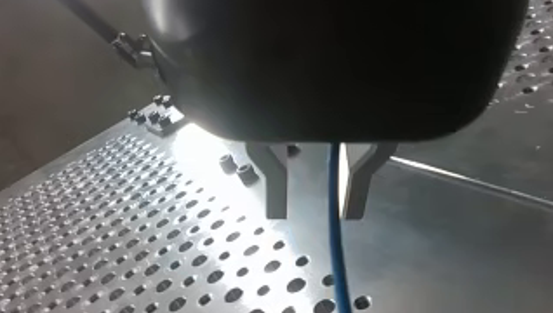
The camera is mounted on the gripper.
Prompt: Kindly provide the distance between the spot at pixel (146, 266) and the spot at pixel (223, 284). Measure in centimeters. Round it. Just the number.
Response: 6

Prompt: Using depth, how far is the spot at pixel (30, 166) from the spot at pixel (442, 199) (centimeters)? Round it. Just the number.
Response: 254

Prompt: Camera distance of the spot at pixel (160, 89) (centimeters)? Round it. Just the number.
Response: 268

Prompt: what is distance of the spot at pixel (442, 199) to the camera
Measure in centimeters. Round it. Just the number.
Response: 21

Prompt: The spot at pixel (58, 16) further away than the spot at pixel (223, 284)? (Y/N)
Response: Y

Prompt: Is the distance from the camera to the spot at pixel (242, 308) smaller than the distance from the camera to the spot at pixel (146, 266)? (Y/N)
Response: Y

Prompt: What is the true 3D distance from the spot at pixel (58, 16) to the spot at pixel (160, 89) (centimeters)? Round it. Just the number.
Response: 56

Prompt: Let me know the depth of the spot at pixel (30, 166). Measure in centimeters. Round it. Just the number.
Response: 245

